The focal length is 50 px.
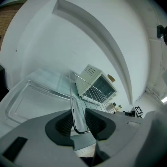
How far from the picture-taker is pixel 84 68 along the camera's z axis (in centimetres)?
64.6

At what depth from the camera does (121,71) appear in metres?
0.839

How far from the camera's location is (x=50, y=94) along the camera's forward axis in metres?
0.214

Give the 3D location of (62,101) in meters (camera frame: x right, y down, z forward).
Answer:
(-0.110, 0.095, 0.239)

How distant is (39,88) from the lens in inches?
7.25

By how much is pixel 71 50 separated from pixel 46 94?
537 mm

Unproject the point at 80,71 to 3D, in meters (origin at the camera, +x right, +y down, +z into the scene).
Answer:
(-0.032, -0.166, 0.654)

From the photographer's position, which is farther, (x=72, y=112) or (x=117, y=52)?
(x=117, y=52)

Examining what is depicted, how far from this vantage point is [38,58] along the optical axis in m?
0.425

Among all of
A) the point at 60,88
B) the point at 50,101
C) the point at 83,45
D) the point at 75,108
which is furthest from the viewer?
the point at 83,45

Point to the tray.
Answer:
(28,101)

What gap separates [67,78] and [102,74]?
1.207 ft

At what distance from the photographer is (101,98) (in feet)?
1.838

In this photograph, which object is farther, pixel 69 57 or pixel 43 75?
pixel 69 57

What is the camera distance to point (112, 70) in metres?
0.777

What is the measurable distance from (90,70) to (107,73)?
518 mm

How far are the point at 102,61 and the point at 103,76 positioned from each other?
0.448 meters

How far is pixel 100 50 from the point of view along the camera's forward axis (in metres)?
0.572
